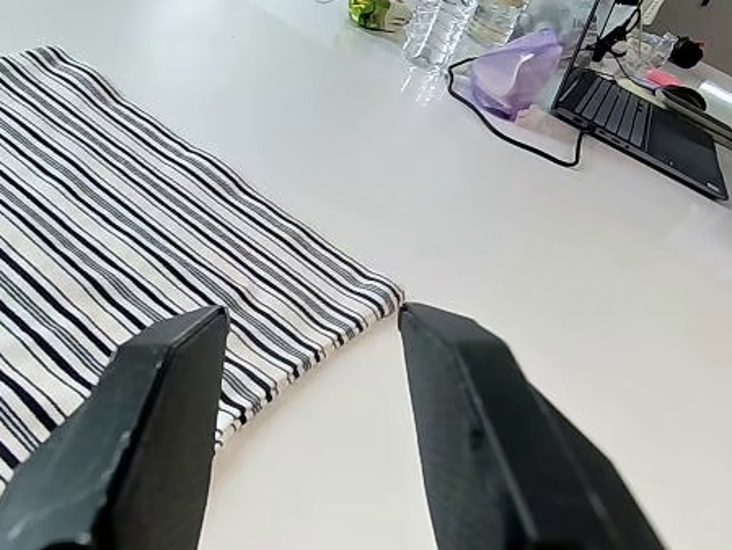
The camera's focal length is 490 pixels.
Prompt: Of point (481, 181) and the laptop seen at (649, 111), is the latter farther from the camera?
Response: Yes.

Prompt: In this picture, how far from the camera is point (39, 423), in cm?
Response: 17.5

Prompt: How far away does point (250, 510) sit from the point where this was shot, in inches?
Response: 7.3

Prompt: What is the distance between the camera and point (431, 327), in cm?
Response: 8.5

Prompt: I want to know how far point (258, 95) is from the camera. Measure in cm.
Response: 43.5

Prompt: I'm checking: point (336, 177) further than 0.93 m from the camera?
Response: No.

